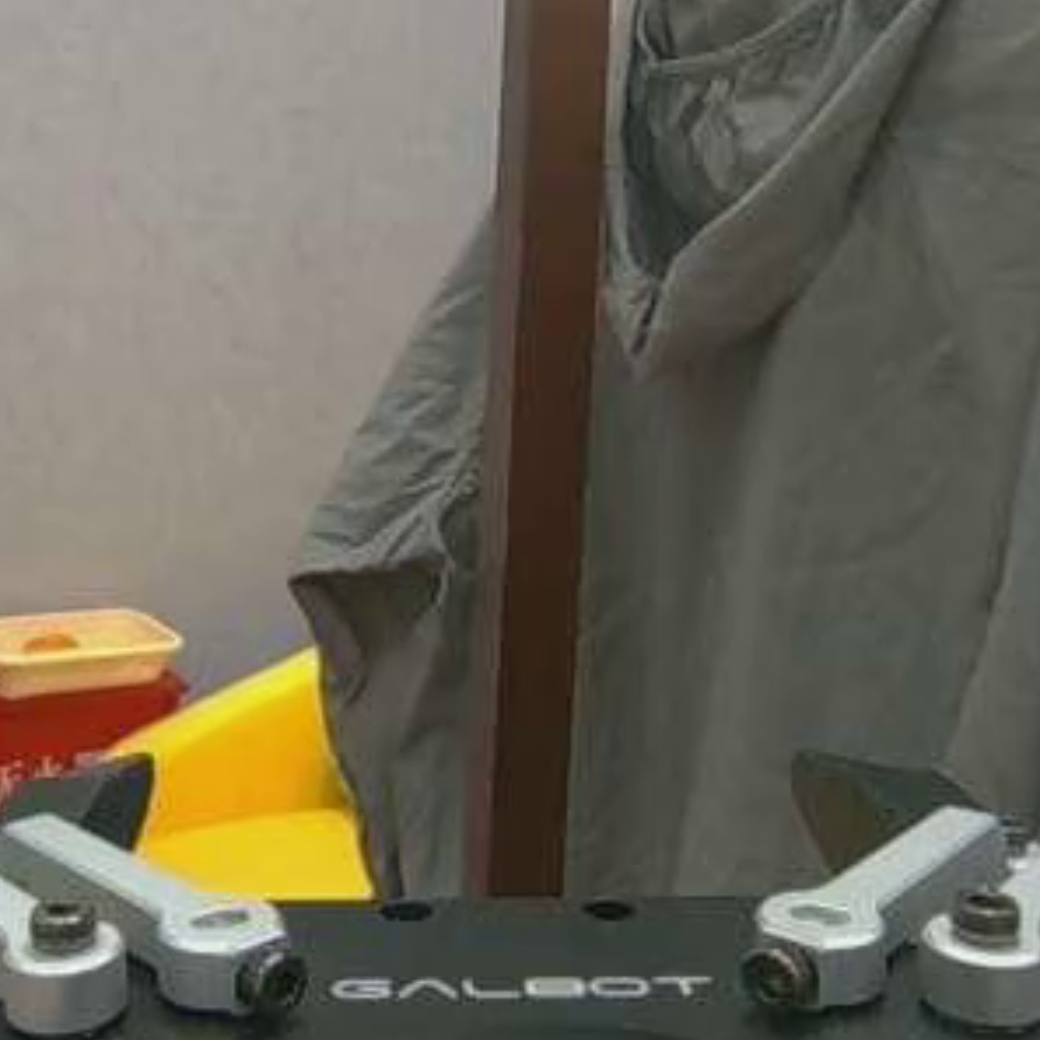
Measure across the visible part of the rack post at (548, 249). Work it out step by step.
Physical span ≈ 4.2 cm
Edges: (497, 247), (595, 252)
Apparent span = √((595 − 497)² + (252 − 247)²) = 98 px
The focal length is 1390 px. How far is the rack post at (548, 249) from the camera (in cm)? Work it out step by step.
Depth = focal length × physical span / apparent span = 1390 × 4.2 / 98 = 59.6 cm
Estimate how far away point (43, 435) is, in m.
2.05
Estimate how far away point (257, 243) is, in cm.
221.5
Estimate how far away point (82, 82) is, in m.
2.02
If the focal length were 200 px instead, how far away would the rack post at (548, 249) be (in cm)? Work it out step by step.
Depth = focal length × physical span / apparent span = 200 × 4.2 / 98 = 8.6 cm
